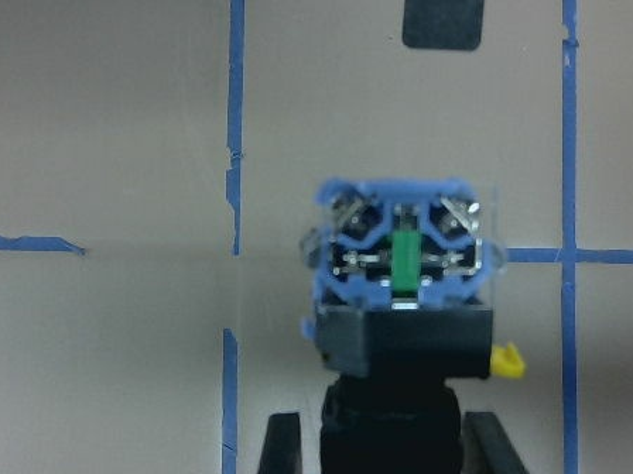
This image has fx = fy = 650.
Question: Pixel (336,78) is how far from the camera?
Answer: about 46.3 centimetres

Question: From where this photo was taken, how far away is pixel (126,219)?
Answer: about 45.9 centimetres

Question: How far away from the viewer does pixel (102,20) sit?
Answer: about 45.9 centimetres

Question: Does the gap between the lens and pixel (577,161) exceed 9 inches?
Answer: yes

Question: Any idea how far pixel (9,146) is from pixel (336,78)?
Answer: about 23.4 centimetres

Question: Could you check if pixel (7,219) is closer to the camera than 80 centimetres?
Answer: yes

